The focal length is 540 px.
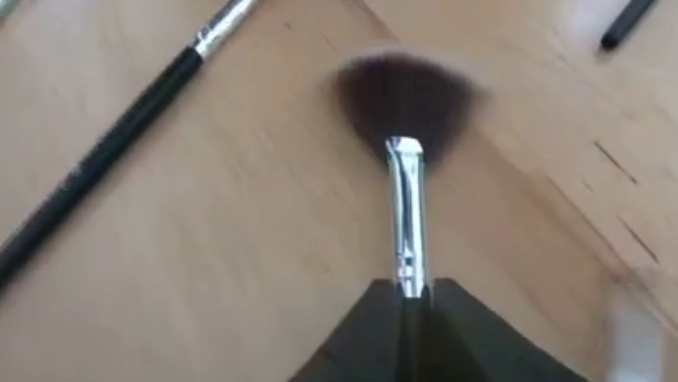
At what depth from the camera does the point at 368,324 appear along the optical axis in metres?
0.082

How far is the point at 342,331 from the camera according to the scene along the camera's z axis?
8.0cm

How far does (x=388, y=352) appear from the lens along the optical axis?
7.4 centimetres

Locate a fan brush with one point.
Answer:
[398, 94]

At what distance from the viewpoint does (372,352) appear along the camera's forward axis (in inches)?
2.87

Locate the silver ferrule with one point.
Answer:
(407, 252)

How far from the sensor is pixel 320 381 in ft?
0.212

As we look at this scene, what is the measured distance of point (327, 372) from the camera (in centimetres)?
6.7
